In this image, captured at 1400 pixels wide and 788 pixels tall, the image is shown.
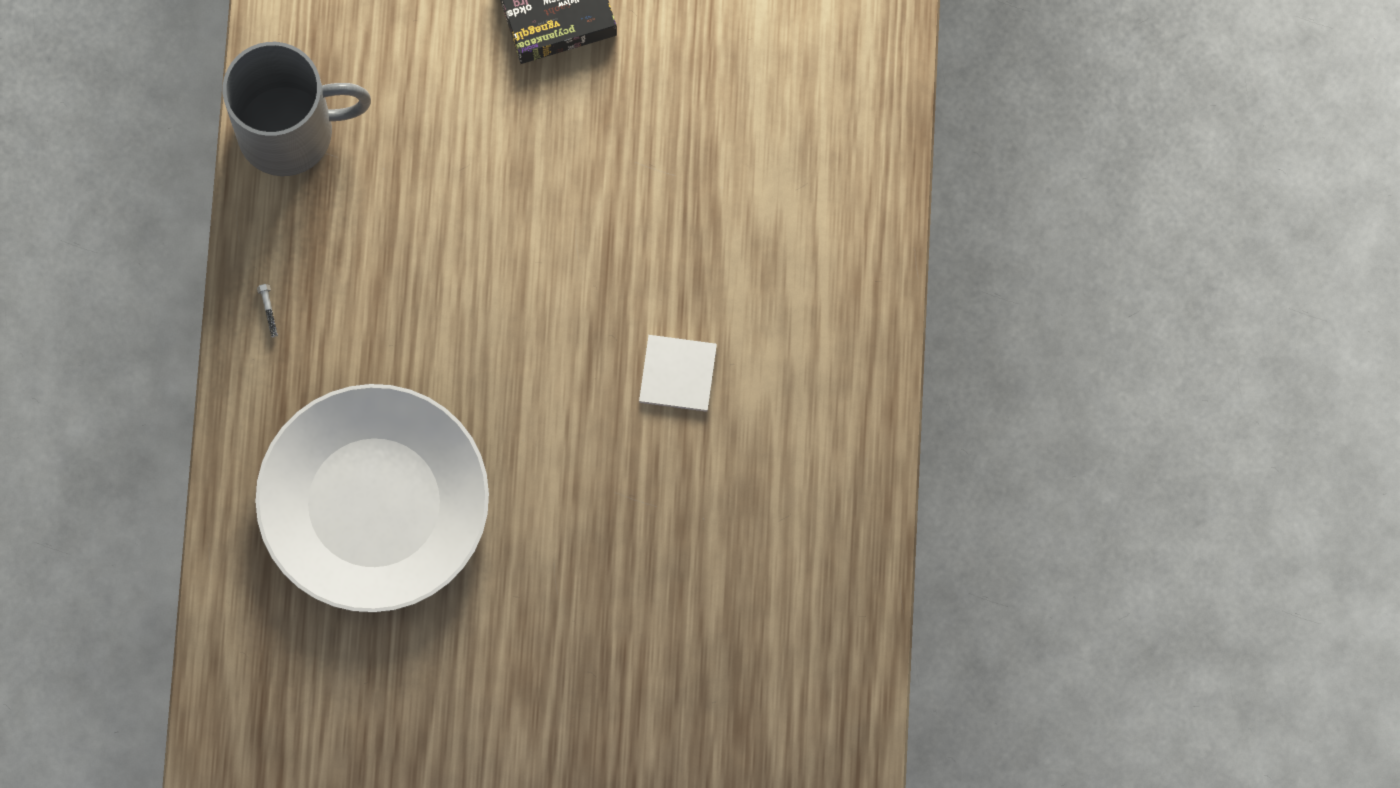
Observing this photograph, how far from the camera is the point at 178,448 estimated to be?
412.0cm

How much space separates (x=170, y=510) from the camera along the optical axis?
4.105m

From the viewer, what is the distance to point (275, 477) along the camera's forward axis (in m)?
3.375

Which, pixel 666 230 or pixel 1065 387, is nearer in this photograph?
pixel 666 230

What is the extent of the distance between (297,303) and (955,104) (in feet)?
3.284

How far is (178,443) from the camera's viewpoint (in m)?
4.121

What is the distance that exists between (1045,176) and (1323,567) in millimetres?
478

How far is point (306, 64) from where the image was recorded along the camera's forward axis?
337.2 centimetres

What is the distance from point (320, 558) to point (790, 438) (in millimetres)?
393

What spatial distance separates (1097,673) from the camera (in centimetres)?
407.6

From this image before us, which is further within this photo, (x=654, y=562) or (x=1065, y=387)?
(x=1065, y=387)

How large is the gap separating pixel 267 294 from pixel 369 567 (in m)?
0.243

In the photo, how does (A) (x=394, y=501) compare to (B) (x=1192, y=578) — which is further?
(B) (x=1192, y=578)

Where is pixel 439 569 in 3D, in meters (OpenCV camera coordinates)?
(-0.209, 0.141, 3.359)

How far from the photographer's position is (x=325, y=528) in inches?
133.07

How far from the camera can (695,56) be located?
3480 millimetres

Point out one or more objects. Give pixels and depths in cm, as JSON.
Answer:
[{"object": "mug", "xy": [283, 108], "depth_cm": 346.2}, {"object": "tile", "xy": [677, 373], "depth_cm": 341.1}]

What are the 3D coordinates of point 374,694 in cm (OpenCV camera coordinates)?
(-26.1, 24.1, 335.3)
